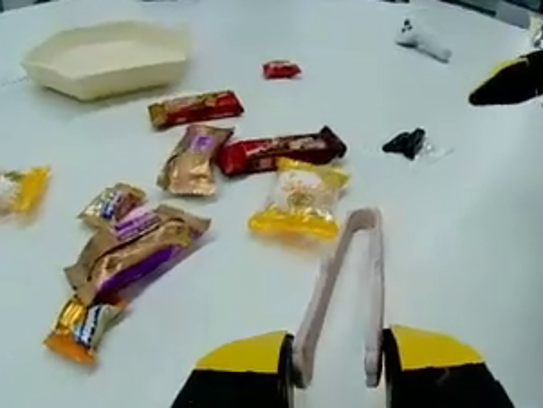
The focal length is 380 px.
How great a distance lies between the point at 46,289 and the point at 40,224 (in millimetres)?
53

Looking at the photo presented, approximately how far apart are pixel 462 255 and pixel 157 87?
32.7 cm

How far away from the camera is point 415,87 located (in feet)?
1.481

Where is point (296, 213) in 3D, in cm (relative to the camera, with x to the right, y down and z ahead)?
(1.4, 0.6, 22.0)

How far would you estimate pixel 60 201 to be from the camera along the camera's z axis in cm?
22.7

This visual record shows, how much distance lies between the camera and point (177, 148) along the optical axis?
25.5 centimetres

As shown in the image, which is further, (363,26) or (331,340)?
(363,26)

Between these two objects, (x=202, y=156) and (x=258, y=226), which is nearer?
(x=258, y=226)

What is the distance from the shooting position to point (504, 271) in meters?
0.204

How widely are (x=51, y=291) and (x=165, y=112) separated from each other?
189mm

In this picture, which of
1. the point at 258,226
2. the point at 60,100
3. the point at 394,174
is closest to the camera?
the point at 258,226

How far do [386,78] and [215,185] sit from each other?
1.044 feet

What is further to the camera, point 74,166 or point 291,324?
point 74,166

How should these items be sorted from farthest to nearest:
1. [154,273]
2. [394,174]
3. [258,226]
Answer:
[394,174] → [258,226] → [154,273]

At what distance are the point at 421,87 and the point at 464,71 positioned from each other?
172mm

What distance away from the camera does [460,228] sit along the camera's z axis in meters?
0.237

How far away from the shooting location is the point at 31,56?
346mm

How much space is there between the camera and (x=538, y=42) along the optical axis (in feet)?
3.273

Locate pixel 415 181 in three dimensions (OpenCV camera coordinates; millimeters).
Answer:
(111, -16, 279)

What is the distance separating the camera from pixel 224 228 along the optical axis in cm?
22.6

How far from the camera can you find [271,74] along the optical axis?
0.419 m

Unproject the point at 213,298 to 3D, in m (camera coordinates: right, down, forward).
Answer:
(-0.029, 0.047, 0.185)

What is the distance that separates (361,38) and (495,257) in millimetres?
536
